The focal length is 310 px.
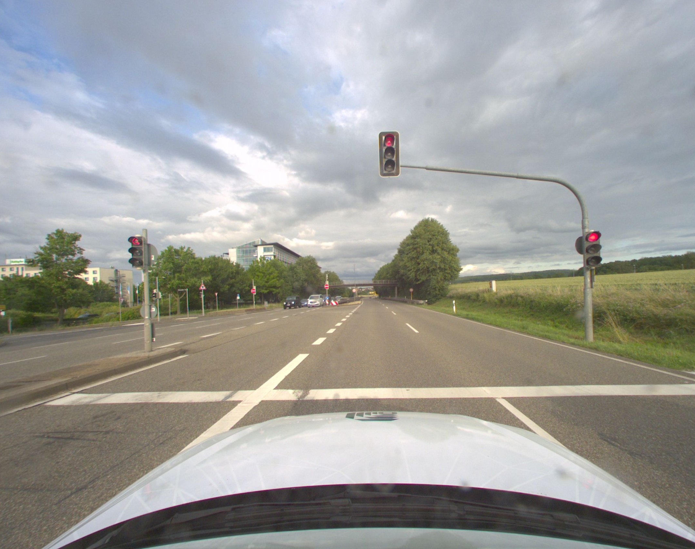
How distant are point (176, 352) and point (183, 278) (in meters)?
46.4

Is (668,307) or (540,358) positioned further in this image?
(668,307)

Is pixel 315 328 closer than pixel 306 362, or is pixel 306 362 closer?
pixel 306 362

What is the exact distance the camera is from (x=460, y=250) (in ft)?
160

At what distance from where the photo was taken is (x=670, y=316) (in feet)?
31.9

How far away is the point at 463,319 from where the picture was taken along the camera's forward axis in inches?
720

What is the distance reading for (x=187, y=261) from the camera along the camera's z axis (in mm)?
49883

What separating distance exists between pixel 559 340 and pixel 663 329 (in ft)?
13.3

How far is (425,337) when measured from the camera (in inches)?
424

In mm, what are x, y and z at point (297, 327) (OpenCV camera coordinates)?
(-2441, 2636, 15768)

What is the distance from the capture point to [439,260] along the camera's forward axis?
145ft

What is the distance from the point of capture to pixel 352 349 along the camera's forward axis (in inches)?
347

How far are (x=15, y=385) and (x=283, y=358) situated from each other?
4654 mm

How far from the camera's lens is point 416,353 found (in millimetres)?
7780

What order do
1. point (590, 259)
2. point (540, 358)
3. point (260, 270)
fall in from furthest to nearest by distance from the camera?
point (260, 270) > point (590, 259) > point (540, 358)

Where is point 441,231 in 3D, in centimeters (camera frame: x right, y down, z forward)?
(1567, -685, 5111)

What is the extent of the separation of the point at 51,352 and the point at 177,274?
40098 millimetres

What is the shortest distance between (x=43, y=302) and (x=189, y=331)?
138 feet

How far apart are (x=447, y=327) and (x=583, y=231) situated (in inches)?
256

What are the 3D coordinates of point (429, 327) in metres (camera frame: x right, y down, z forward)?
(3.75, 2.38, 13.79)

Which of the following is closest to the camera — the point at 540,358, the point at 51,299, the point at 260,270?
the point at 540,358

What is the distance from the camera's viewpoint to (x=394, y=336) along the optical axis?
1119 cm

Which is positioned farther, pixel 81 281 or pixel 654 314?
pixel 81 281
